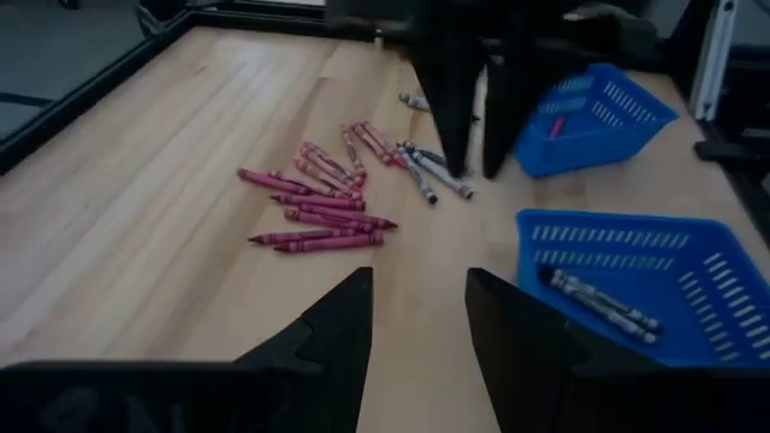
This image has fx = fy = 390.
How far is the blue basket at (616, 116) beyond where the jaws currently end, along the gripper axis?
Around 34.9 cm

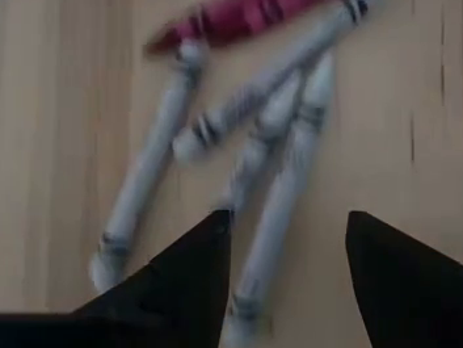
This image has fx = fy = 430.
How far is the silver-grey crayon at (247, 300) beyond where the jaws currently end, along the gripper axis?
Around 0.9 cm

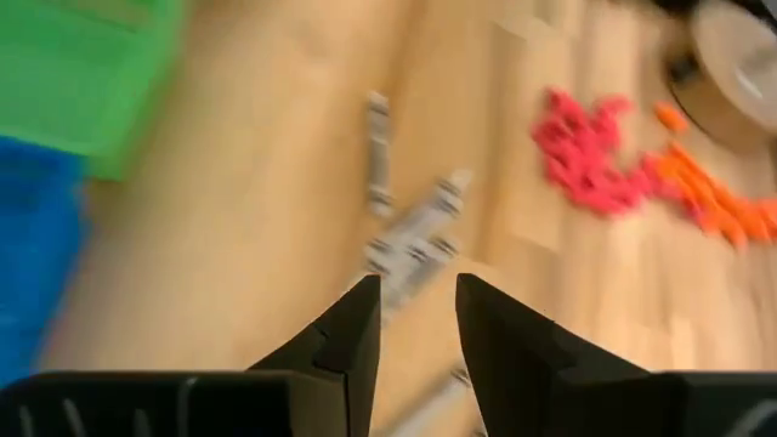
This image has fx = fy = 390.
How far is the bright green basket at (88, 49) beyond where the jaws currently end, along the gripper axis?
Around 13.3 cm

